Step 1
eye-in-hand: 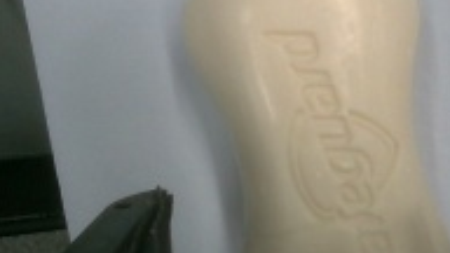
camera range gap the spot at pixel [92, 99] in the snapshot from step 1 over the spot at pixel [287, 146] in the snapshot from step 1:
30 mm
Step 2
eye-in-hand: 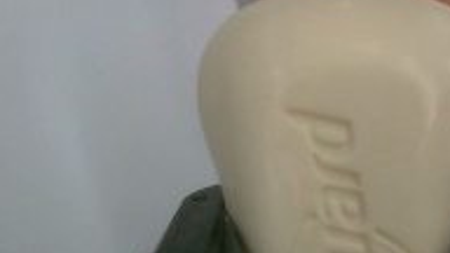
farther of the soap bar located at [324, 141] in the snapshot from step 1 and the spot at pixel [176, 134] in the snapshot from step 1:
the spot at pixel [176, 134] in the snapshot from step 1
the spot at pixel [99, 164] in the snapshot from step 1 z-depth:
139 mm
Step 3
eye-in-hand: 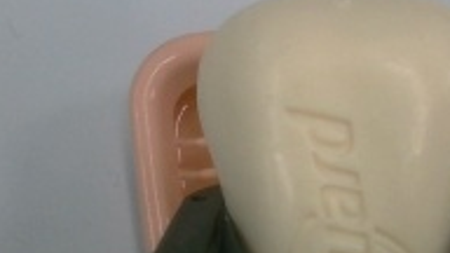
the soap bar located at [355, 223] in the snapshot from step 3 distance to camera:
78 mm
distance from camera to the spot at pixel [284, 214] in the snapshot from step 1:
108 mm
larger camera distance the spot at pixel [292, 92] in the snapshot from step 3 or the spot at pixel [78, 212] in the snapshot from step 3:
the spot at pixel [78, 212] in the snapshot from step 3
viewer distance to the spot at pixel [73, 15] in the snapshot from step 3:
180 mm
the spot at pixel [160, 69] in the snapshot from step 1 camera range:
137 mm
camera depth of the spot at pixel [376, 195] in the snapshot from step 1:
106 mm
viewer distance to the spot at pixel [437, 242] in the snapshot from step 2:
79 mm
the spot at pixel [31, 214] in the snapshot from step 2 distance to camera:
181 mm
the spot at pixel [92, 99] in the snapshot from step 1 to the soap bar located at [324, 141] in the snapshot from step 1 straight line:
64 mm
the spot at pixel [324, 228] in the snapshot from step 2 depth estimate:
79 mm
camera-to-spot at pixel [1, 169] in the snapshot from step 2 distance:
186 mm
